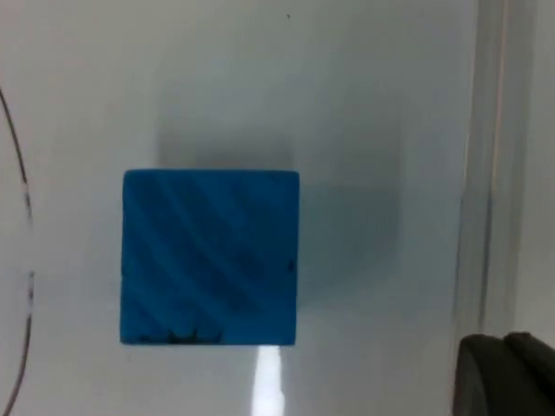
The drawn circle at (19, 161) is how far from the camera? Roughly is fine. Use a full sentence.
The drawn circle at (19, 161) has a depth from the camera of 21 cm.
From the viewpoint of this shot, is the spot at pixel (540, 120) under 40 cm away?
Yes
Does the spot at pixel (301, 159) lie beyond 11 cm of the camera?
Yes
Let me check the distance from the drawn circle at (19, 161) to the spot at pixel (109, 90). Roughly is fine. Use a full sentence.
From the drawn circle at (19, 161) to the spot at pixel (109, 90) it is 4 cm.
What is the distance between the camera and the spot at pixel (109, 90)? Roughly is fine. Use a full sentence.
Along the camera's viewing axis, the spot at pixel (109, 90) is 21 cm out.
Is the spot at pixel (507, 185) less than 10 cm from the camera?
No
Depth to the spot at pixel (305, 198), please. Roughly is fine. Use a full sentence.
Looking through the camera, the spot at pixel (305, 198) is about 21 cm away.
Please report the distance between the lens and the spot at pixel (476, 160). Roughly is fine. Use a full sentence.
The camera is separated from the spot at pixel (476, 160) by 21 cm.
